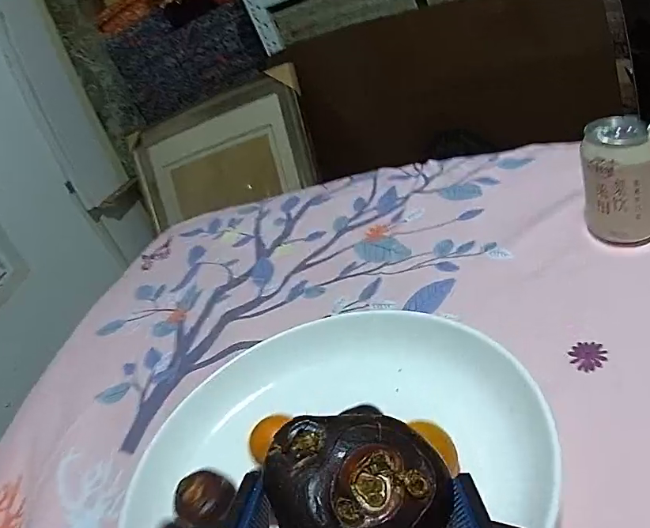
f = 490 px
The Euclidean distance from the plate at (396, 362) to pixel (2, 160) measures 144.2 cm.
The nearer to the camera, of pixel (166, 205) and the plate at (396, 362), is the plate at (396, 362).
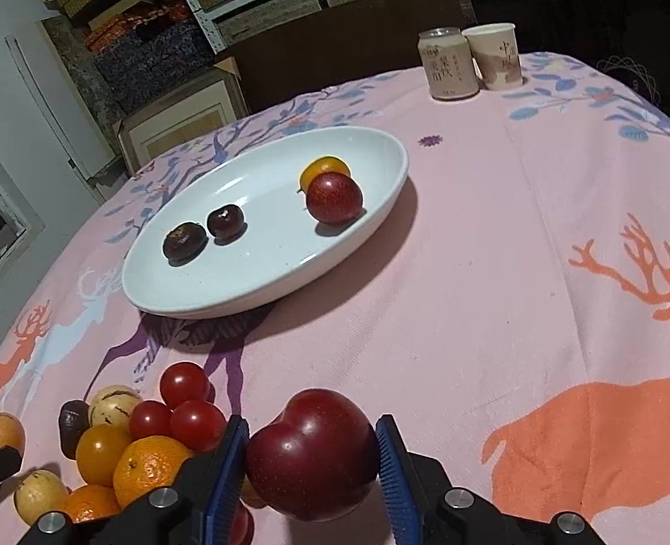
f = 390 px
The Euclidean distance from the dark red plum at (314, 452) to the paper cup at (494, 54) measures 49.3 cm.
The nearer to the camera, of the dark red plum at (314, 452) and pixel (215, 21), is the dark red plum at (314, 452).
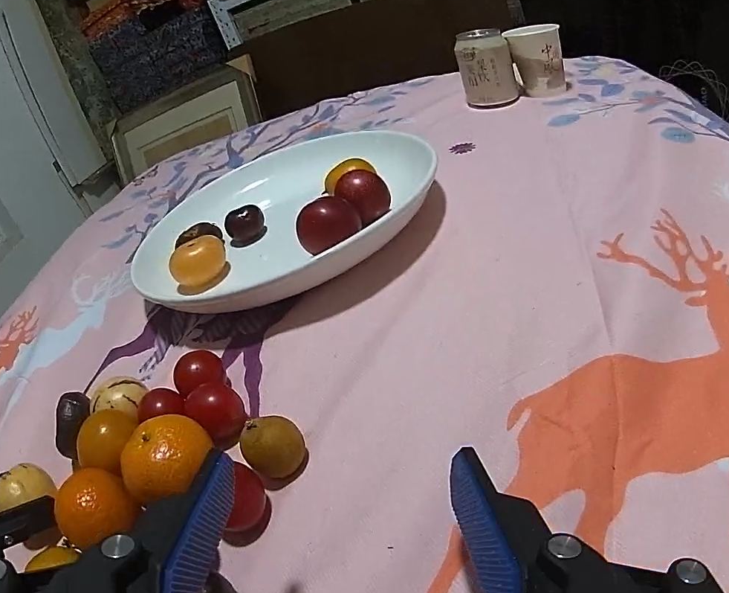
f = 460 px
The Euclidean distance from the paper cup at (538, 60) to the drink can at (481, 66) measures 7.1 cm.
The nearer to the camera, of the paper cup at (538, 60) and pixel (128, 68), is the paper cup at (538, 60).
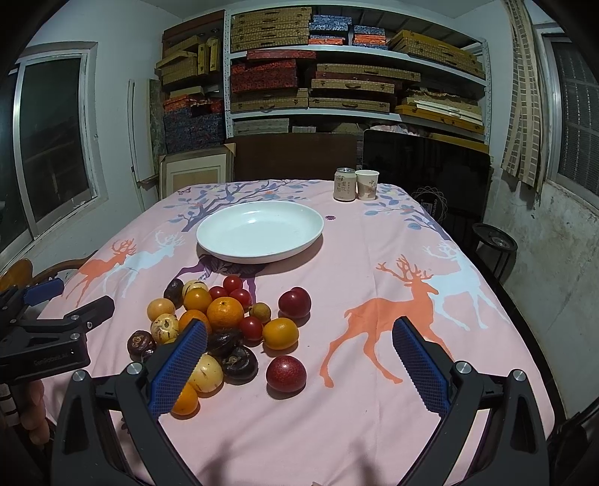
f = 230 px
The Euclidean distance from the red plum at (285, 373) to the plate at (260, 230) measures 35.0 cm.
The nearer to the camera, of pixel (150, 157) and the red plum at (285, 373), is the red plum at (285, 373).
